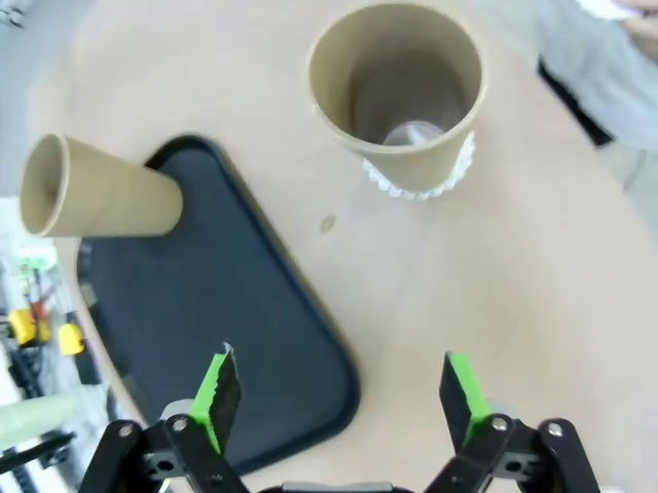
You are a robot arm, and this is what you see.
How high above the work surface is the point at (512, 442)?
0.215 metres.
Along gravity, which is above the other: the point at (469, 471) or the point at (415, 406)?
The point at (469, 471).
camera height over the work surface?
0.312 metres.
